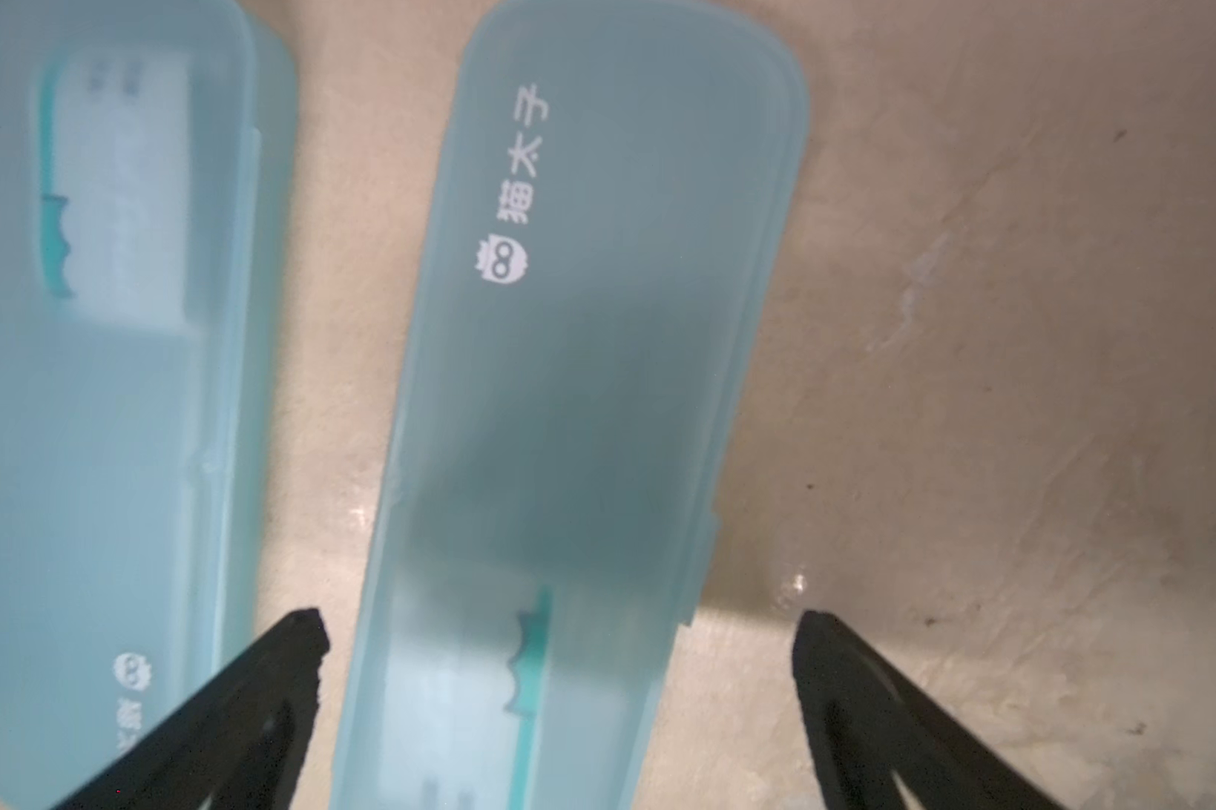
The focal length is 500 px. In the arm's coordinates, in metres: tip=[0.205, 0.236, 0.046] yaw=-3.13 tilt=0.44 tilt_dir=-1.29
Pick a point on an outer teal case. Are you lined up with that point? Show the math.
Outer teal case: at (628, 100)
Going straight down, the gripper lands at: (578, 569)
Offset right in the picture ~ 0.011 m
Offset up in the picture ~ 0.108 m
Picture right, in the arm's axes = (cos(yaw), sin(yaw)) = (cos(-3.13), sin(-3.13)) = (-1.000, -0.012)
Picture up, in the arm's axes = (-sin(yaw), cos(yaw)) = (0.012, -1.000)
Move = offset right * picture right + offset up * picture up = 0.011 * (-1.000, -0.012) + 0.108 * (0.012, -1.000) = (-0.010, -0.108) m
Goal = tip + move = (0.205, 0.236) + (-0.010, -0.108) = (0.195, 0.128) m
Distance to move = sqrt((-0.010)**2 + (-0.108)**2) = 0.108 m
Lined up (within 0.02 m)? 0.108 >= 0.02, so no
